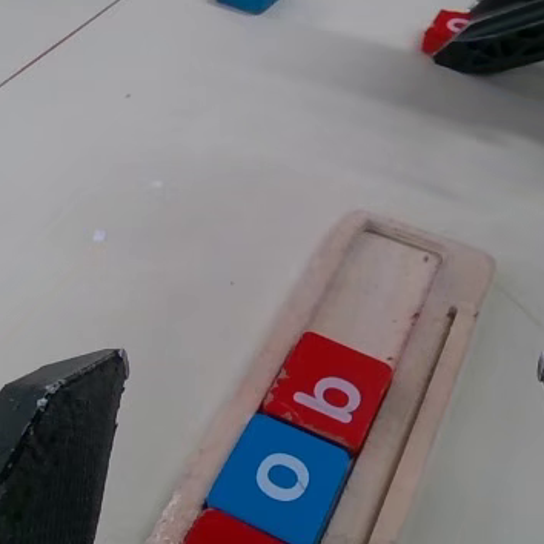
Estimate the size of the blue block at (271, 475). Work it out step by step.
Real size: about 3.1 cm
Opposite edges: (230, 455), (334, 505)
Size in the image = sqrt((334 - 230)^2 + (505 - 455)^2) = 115 px
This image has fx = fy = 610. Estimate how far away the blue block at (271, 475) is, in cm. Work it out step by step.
Distance from the camera = focal length * real size / size in the image = 610 * 3.1 / 115 = 16.4 cm
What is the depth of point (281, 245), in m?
0.230
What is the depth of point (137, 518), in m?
0.166
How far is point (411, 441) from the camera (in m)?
0.180
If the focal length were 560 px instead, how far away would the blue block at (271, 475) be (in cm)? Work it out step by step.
Distance from the camera = focal length * real size / size in the image = 560 * 3.1 / 115 = 15.1 cm
